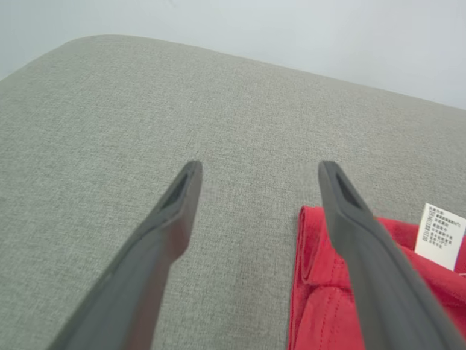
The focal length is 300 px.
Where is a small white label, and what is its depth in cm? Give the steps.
Pixel: (443, 225)
Opposite edges: (432, 261), (447, 211)
Apparent span = sqrt((447 - 432)^2 + (261 - 211)^2) = 52 px
Actual span ≈ 2.9 cm
Distance from the camera = focal length * actual span / apparent span = 300 * 2.9 / 52 = 16.7 cm
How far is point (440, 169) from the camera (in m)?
0.27
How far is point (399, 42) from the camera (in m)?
0.54
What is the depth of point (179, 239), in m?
0.08
